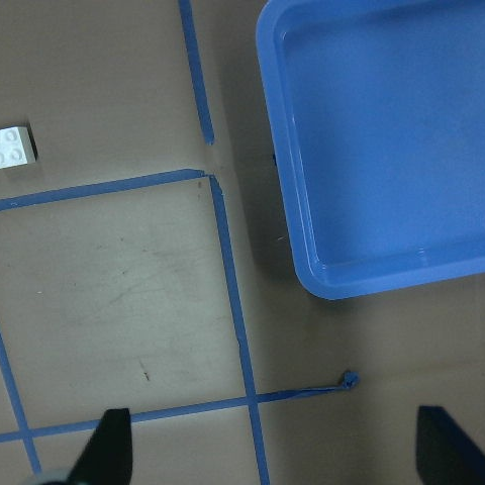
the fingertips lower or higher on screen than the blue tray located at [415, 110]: lower
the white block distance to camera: 40.6 cm
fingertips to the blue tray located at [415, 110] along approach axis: 27.8 cm
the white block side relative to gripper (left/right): left
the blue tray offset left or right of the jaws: 14.2 cm right
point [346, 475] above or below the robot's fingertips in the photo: below
